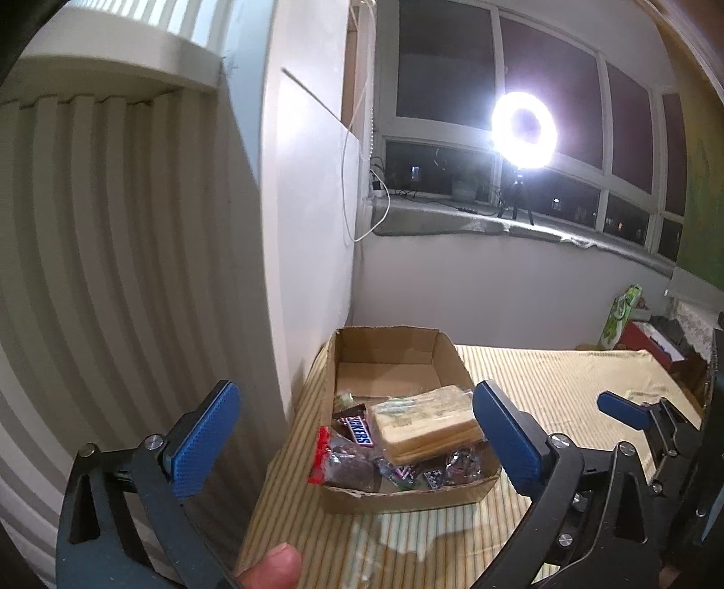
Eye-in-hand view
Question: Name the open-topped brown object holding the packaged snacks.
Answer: A cardboard box

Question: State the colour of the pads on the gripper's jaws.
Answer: Blue

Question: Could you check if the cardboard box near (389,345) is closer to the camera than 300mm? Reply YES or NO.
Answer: NO

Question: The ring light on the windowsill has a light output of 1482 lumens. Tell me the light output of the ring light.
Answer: The ring light's output is 1482 lumens.

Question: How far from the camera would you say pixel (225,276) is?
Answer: 209mm

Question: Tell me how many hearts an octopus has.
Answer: An octopus has three hearts.

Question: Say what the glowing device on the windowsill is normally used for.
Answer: Lighting photos or videos

